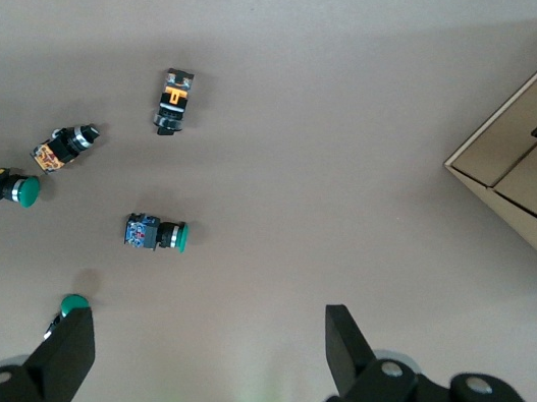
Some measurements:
tcp to the cardboard box at (508,162) along the approach axis, how far
27.5cm
Relative to the gripper, how far over to the left or right is the cardboard box at (508,162)?
Right 31.8cm
Up or down, and how much, to bring the fingers in line with the cardboard box at (508,162) in the wrist camera picture?
Up 3.5cm
